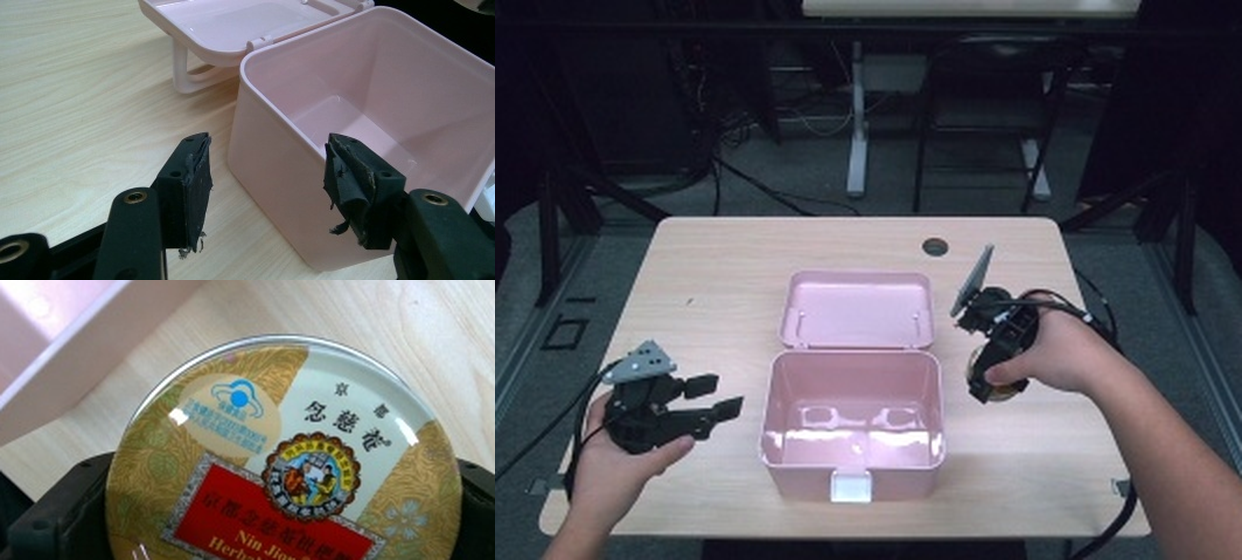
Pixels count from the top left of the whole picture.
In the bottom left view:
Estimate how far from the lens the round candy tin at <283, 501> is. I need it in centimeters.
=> About 6.8 cm
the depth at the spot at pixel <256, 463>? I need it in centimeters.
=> About 6.7 cm
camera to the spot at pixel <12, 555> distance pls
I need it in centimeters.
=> About 5.9 cm
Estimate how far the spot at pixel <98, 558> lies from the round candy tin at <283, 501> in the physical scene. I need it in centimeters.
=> About 3.5 cm
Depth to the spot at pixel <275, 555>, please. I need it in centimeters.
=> About 7.1 cm
